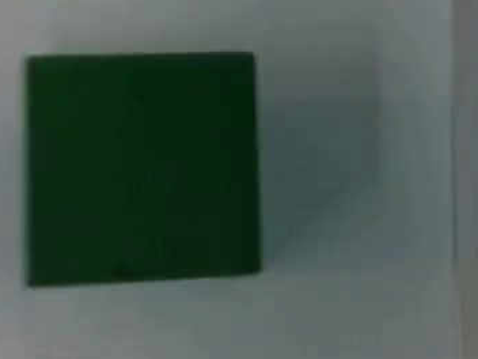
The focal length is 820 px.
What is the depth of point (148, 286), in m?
0.23
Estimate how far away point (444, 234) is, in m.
0.24
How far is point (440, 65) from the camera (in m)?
0.24
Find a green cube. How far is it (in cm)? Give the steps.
Position in the image: (143, 154)
Edges: (27, 171), (257, 167)
Span in pixels = sqrt((257 - 27)**2 + (171 - 167)**2) = 230 px
Real span ~ 5.0 cm
Distance = focal length * real span / span in pixels = 820 * 5.0 / 230 = 17.8 cm
